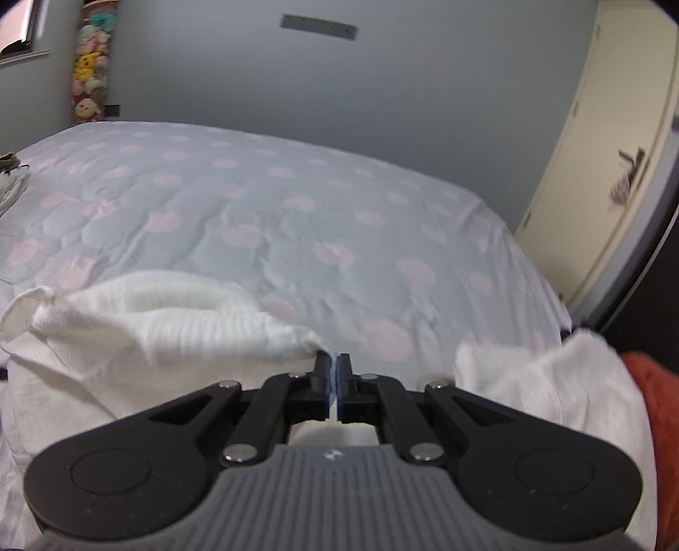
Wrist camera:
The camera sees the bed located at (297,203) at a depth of 64.7 cm.
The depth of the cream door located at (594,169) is 122.4 cm.
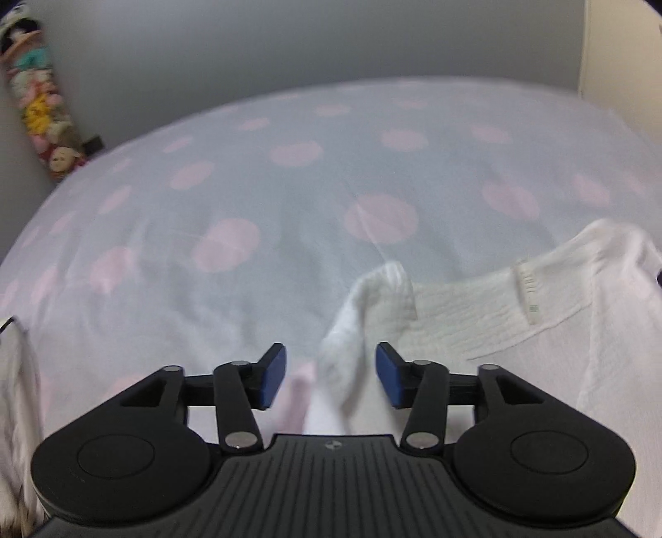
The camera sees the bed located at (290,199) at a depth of 32.1 cm.
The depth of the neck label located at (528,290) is 21.1 cm.
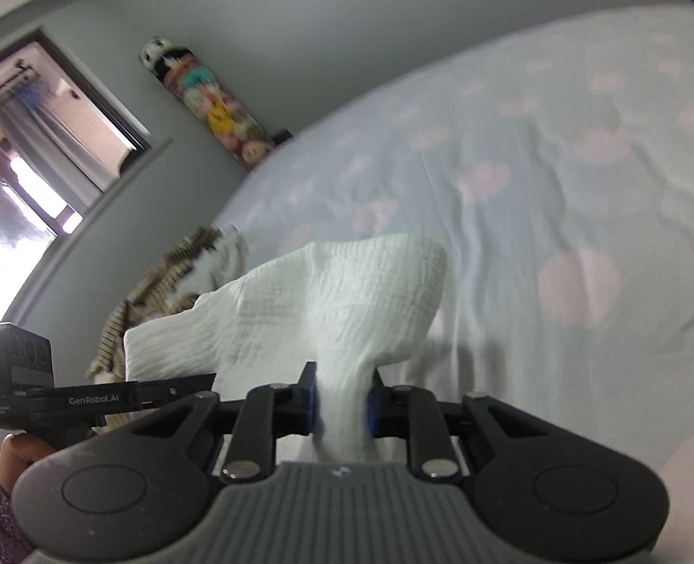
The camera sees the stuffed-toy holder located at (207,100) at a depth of 174.5 cm.
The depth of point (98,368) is 54.0 cm.
